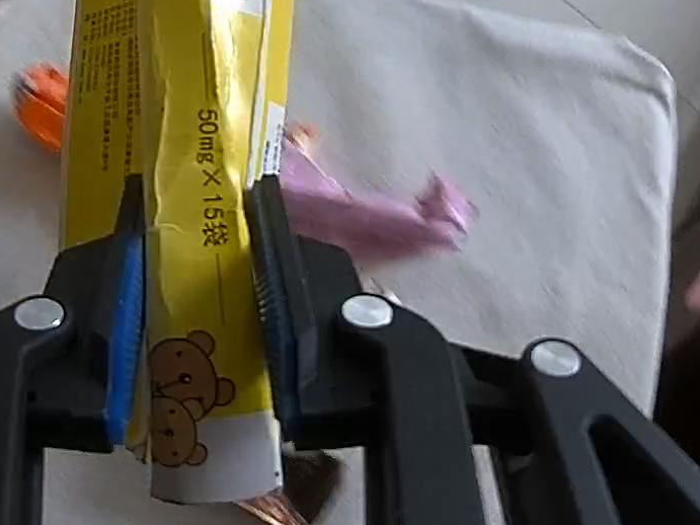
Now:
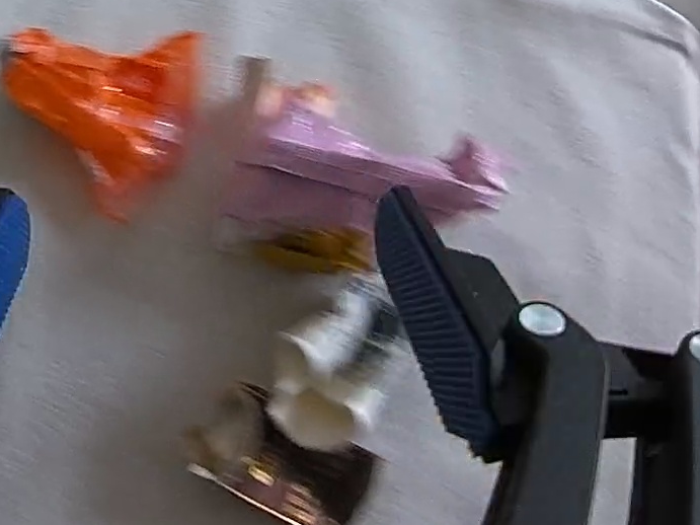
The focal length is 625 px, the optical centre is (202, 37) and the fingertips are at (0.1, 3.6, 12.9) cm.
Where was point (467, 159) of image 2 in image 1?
[437, 197]
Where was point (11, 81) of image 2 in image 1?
[26, 114]
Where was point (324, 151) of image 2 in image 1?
[304, 189]
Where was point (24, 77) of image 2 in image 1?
[38, 112]
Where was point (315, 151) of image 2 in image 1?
[296, 189]
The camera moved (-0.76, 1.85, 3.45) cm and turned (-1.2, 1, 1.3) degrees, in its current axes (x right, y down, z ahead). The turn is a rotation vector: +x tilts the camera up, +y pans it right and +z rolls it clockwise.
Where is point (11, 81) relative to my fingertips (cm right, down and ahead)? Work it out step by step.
Match in image 1: (26, 114)
Lens distortion: too large to triangulate
Estimated depth ≈ 33.3 cm
Right of the camera ≈ -10.5 cm
Down from the camera ≈ 2.4 cm
From the fingertips = (right, down, depth) − fingertips = (-10.5, 2.4, 33.3) − (0.1, 3.6, 12.9) = (-10.6, -1.2, 20.4) cm
Between the fingers? no
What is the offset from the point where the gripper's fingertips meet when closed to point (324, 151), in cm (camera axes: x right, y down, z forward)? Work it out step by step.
Match in image 1: (304, 189)
Lens distortion: small
Corrected for the turn = (304, 189) rotated by (1.2, -1, -1.3) degrees = (296, 173)
Shift in x = 296 − 324 = -28 px
Pixels from centre = 296 − 202 = 94 px
Depth = (focal length × move right − pixels from centre × move ahead) ÷ shift = (625 × (-0.76) − 94 × 3.45) ÷ (-28) = (-475 − 324.3) ÷ (-28) = -799.3 ÷ (-28) = 28.5 cm
Right of the camera ≈ 5.7 cm
Down from the camera ≈ 5.3 cm
From the fingertips = (right, down, depth) − fingertips = (5.7, 5.3, 28.5) − (0.1, 3.6, 12.9) = (5.6, 1.7, 15.6) cm
Between the fingers? no
